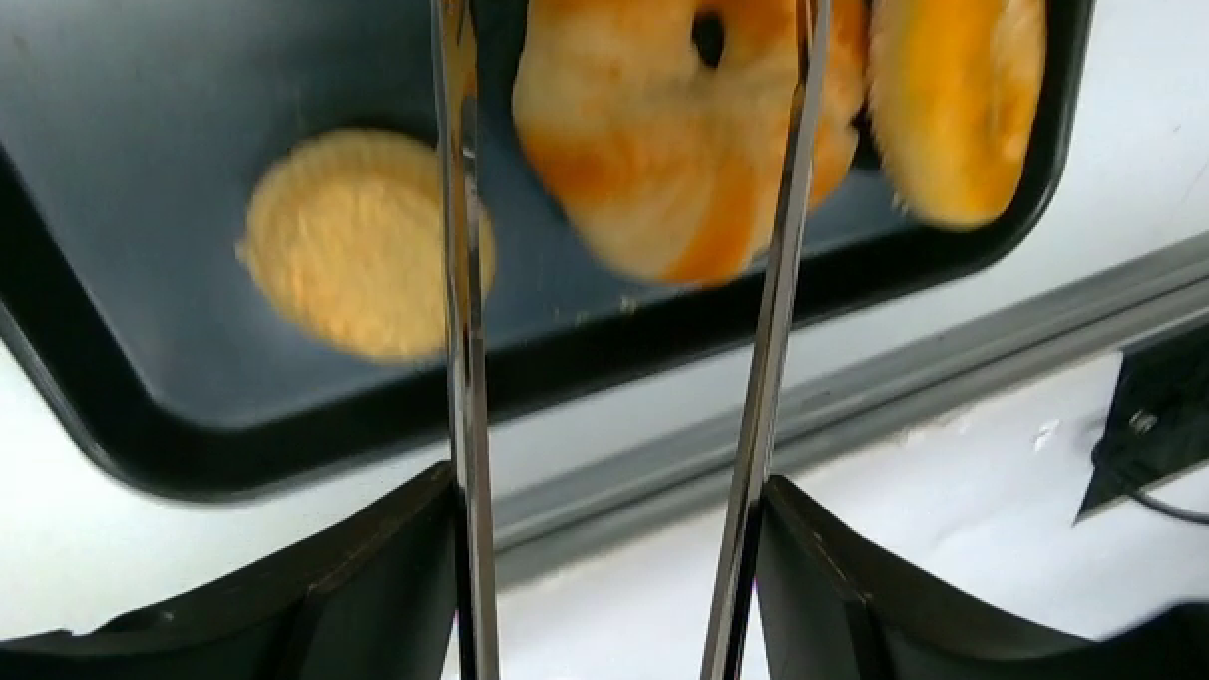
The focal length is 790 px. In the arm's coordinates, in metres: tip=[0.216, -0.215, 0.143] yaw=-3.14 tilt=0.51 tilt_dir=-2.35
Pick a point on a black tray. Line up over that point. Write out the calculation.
Black tray: pixel (180, 42)
Spot straight below the gripper: (487, 276)
Gap right in the image ≈ -0.070 m
Gap up in the image ≈ 0.067 m
Image right, in the arm's axes = (cos(yaw), sin(yaw)) = (cos(-3.14), sin(-3.14)) = (-1.000, -0.002)
Image up, in the arm's axes = (-sin(yaw), cos(yaw)) = (0.002, -1.000)
Move = gap right × image right + gap up × image up = -0.070 × (-1.000, -0.002) + 0.067 × (0.002, -1.000) = (0.070, -0.067) m
Target = tip + move = (0.216, -0.215) + (0.070, -0.067) = (0.286, -0.282) m
Distance to move = √(0.070² + (-0.067)²) = 0.097 m
Lined up to begin with (within 0.02 m)? 0.097 ≥ 0.02, so no
